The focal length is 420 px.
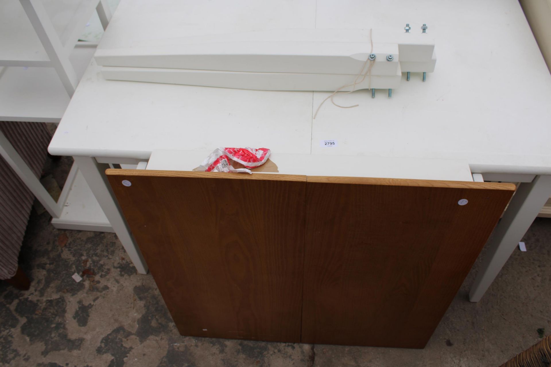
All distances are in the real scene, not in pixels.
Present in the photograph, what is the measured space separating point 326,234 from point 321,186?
18 cm

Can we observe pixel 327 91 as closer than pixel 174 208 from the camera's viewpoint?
No

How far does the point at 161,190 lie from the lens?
0.97 meters

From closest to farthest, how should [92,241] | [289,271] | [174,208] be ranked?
1. [174,208]
2. [289,271]
3. [92,241]

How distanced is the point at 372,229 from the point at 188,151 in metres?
0.51

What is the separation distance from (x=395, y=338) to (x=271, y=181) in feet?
2.83

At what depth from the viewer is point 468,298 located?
1.61 metres

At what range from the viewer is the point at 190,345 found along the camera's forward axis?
5.03 feet

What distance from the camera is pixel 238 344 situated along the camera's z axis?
1532 mm

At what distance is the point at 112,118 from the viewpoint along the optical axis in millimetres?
1236

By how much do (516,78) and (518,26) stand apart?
0.94 feet

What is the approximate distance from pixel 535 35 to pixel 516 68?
0.78 feet

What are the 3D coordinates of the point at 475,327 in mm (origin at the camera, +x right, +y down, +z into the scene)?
(735, 530, 1549)

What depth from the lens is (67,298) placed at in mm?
1649

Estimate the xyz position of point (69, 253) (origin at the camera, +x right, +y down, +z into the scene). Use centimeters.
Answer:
(-87, 29, 178)

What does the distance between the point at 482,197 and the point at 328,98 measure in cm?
55

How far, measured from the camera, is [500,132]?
3.82 ft

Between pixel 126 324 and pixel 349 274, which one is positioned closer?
pixel 349 274

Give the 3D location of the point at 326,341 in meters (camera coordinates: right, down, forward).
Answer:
(0.18, 0.56, 1.51)

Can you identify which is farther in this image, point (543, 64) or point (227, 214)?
point (543, 64)

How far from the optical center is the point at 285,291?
1.28m

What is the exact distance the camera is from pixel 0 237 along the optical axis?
154 cm

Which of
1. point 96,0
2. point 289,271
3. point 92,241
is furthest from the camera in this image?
point 92,241
